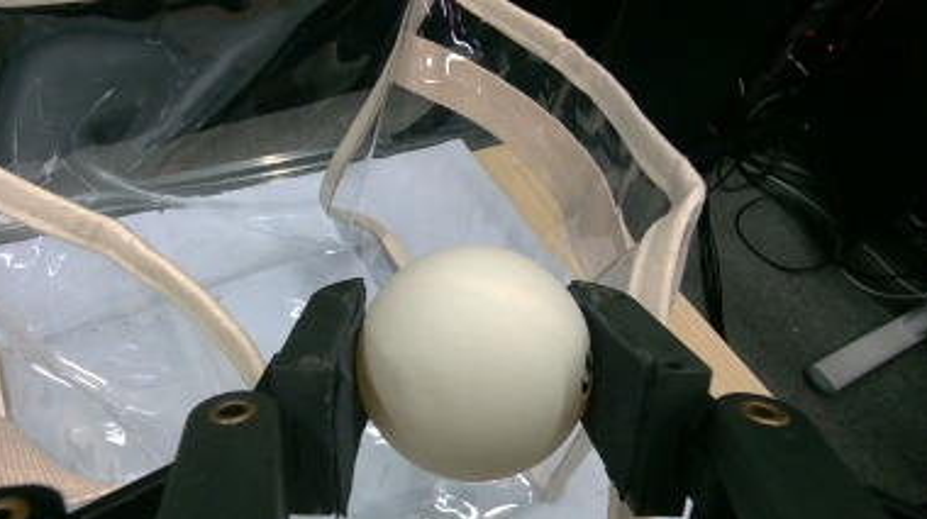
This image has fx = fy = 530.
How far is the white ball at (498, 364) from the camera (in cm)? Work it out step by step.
Actual span ≈ 3.6 cm
Opposite edges: (360, 359), (587, 368)
Span in pixels = √((587 − 360)² + (368 − 359)²) = 227 px
Depth = focal length × actual span ÷ span in pixels = 530 × 3.6 ÷ 227 = 8.4 cm
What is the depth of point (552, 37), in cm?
21.7
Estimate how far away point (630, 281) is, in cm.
13.3
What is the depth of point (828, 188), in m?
1.44
